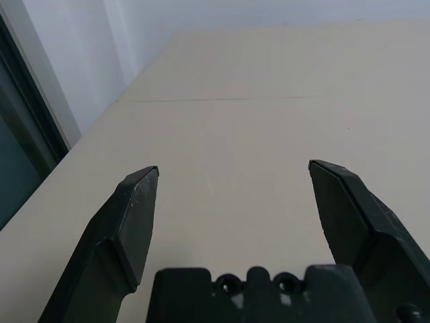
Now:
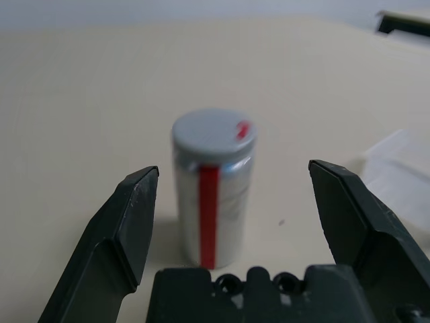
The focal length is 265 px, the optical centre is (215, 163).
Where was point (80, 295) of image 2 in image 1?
on the gripper
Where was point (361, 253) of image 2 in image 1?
on the gripper
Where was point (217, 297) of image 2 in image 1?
on the gripper
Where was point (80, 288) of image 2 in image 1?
on the gripper
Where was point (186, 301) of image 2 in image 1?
on the gripper
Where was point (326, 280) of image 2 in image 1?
on the gripper
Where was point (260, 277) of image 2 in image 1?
on the gripper
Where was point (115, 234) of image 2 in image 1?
on the gripper
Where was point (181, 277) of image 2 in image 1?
on the gripper
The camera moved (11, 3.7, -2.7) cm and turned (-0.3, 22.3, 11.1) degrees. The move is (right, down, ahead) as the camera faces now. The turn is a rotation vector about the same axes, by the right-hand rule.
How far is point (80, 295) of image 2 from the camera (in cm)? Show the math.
Same point in image 1: it moves with the camera, so can't triangulate
Depth ≈ 6.5 cm
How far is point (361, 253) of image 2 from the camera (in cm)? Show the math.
Same point in image 1: it moves with the camera, so can't triangulate
Depth ≈ 7.9 cm
